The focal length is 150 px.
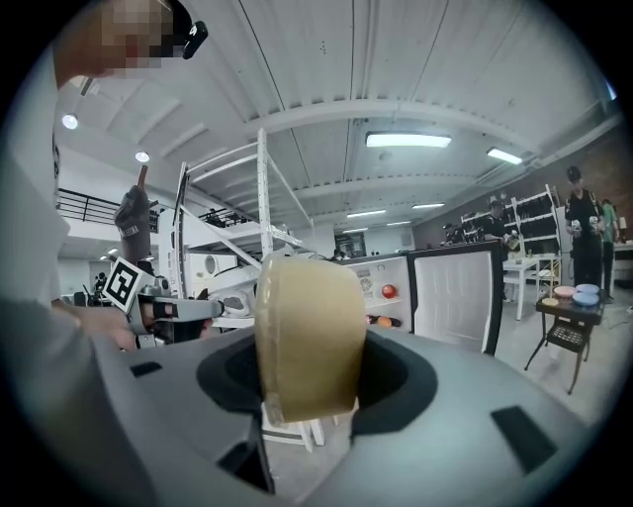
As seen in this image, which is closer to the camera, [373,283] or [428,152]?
[373,283]

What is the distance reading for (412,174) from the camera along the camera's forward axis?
2.908 m

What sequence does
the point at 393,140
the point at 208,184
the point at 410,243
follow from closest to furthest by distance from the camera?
the point at 208,184 → the point at 393,140 → the point at 410,243

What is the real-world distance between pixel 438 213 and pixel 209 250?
6.223 m

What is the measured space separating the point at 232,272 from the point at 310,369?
78.7 cm

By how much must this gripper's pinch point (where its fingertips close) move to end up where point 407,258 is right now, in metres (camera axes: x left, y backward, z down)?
(-0.471, -0.585, -0.011)

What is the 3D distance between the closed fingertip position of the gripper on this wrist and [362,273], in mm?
871

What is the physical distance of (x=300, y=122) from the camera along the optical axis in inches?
49.98

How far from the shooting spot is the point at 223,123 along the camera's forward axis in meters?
1.093

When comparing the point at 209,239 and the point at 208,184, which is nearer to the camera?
the point at 209,239

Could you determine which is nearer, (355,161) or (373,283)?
(373,283)

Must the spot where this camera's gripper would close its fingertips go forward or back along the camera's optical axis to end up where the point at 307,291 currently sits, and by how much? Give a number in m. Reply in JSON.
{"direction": "back", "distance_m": 0.031}

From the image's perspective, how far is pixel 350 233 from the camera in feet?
18.139

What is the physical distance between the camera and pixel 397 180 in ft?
9.901

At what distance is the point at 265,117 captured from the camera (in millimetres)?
1268

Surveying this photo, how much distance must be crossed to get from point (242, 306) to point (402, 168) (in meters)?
3.565

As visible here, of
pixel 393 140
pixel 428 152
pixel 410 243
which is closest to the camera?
pixel 393 140

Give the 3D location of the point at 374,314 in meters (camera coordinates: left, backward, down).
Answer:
(-0.374, -0.892, 0.413)

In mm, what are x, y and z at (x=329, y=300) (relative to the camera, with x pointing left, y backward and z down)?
(-7, -78, 27)

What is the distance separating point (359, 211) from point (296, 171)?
2.858 meters

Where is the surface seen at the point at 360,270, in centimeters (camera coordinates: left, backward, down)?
(-27.8, -92.2, 12.7)

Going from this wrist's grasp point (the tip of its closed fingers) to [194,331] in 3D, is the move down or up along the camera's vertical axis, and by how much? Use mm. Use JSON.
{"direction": "down", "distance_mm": 75}

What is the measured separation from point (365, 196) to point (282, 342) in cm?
439.3

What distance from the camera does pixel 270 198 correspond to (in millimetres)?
1240

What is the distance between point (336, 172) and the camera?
2.739 meters

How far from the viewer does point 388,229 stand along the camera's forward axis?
539.3 cm

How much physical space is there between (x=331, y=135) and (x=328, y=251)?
4.201m
